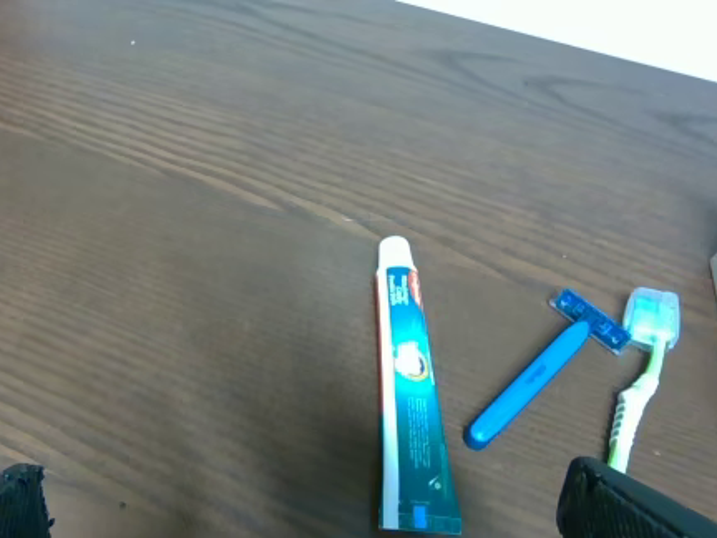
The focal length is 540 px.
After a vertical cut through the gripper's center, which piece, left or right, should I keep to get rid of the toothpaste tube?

Left.

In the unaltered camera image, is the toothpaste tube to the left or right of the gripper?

Right.

